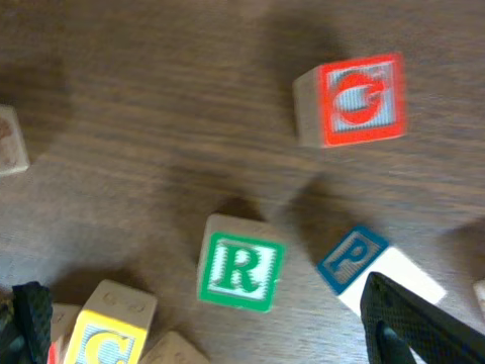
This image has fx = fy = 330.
- Does nudging the cube at (x=243, y=247) on its right side, as the camera sees it, move it closer or farther, relative to the block at (x=349, y=92)?
- Farther
- To tow the block at (x=349, y=92) farther from the cube at (x=243, y=247), which way should the robot drag it, left or right?
- Right
